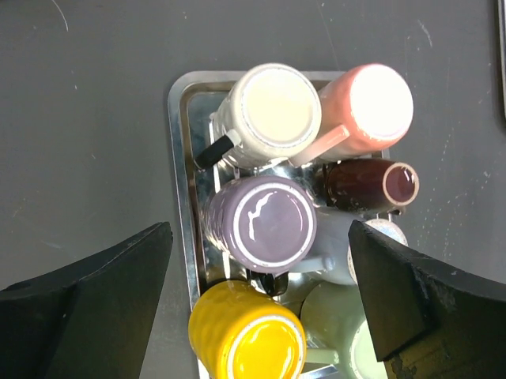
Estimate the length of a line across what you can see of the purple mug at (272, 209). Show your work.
Real span ≈ 7.9 cm
Edges: (234, 256), (294, 182)
Apparent span = sqrt((294 - 234)^2 + (256 - 182)^2) = 95 px
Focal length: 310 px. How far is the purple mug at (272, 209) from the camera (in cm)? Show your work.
Distance from the camera = focal length * real span / apparent span = 310 * 7.9 / 95 = 25.8 cm
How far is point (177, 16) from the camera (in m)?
0.33
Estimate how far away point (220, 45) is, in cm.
33.7
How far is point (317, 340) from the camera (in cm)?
30.8
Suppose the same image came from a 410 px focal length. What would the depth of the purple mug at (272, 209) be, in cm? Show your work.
Distance from the camera = focal length * real span / apparent span = 410 * 7.9 / 95 = 34.1 cm
